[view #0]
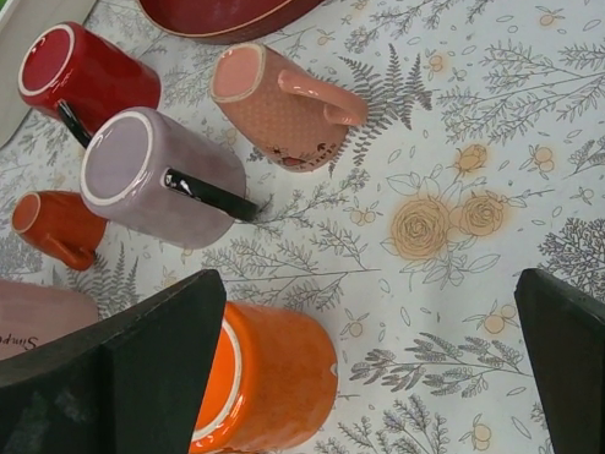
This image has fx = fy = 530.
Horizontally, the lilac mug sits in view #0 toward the left.
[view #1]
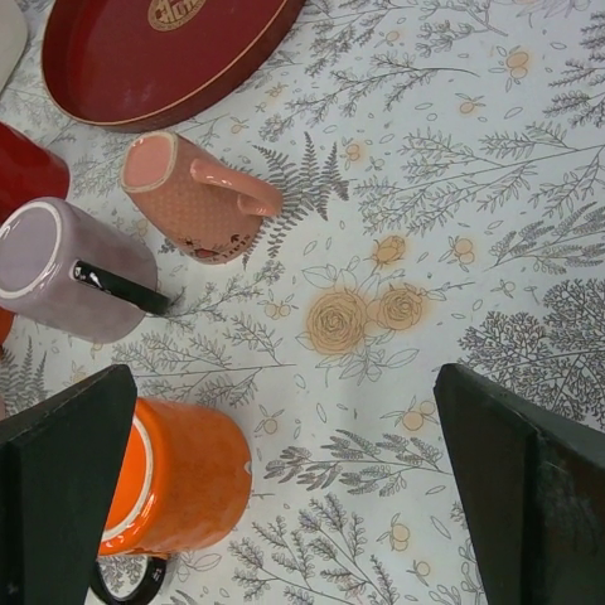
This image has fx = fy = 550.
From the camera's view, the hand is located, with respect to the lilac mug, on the right.
